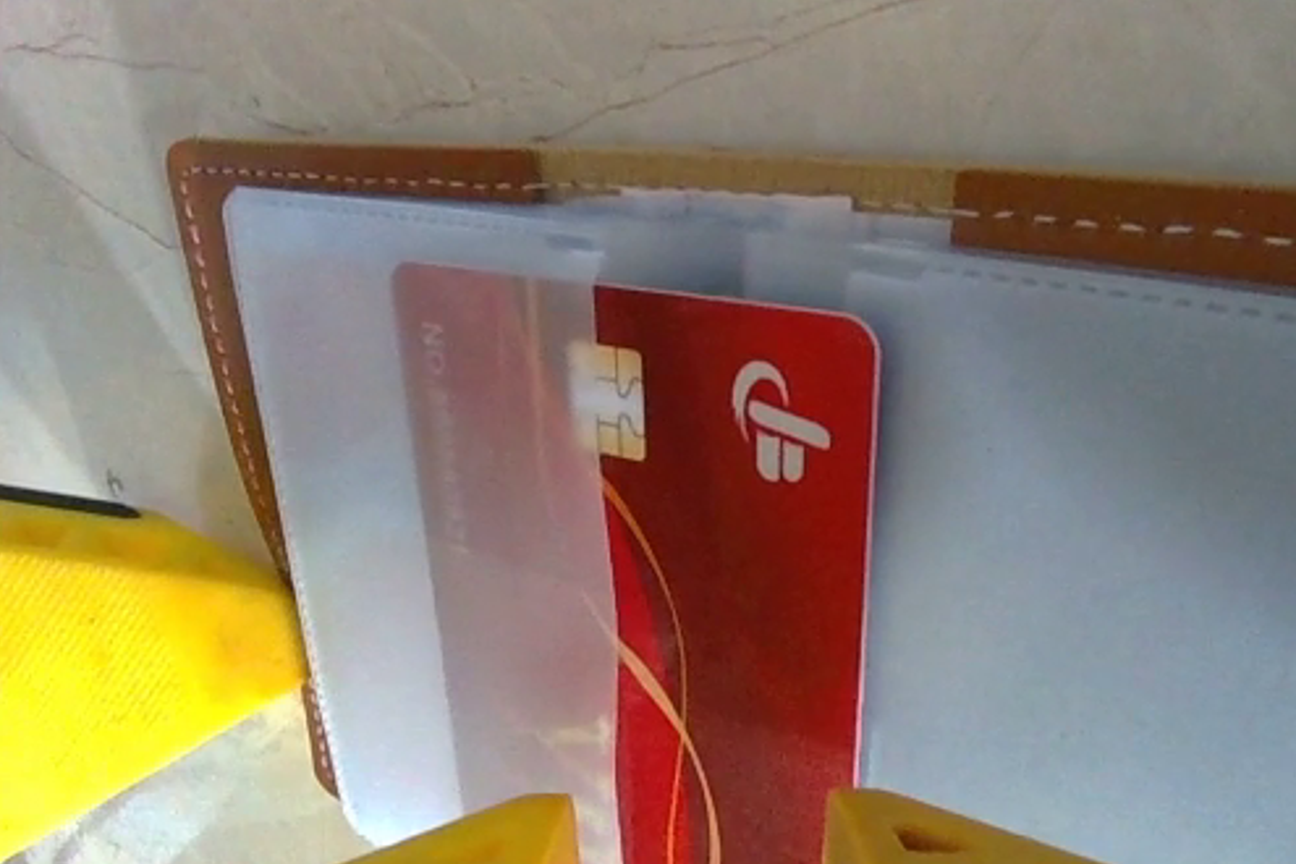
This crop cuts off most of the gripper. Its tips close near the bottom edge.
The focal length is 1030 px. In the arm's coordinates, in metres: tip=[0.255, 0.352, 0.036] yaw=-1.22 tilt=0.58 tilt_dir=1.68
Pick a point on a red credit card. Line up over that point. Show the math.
Red credit card: at (734, 668)
Going straight down, the gripper lands at: (769, 773)
Offset right in the picture: about -0.003 m
Offset up in the picture: about 0.011 m
Picture right, in the arm's axes = (cos(yaw), sin(yaw)) = (cos(-1.22), sin(-1.22)) = (0.344, -0.939)
Picture up, in the arm's axes = (-sin(yaw), cos(yaw)) = (0.939, 0.344)
Move = offset right * picture right + offset up * picture up = -0.003 * (0.344, -0.939) + 0.011 * (0.939, 0.344) = (0.009, 0.007) m
Target = tip + move = (0.255, 0.352) + (0.009, 0.007) = (0.264, 0.359) m
Length of the move = sqrt(0.009^2 + 0.007^2) = 0.011 m
Lined up before the move (within 0.02 m)? 0.011 < 0.02, so yes
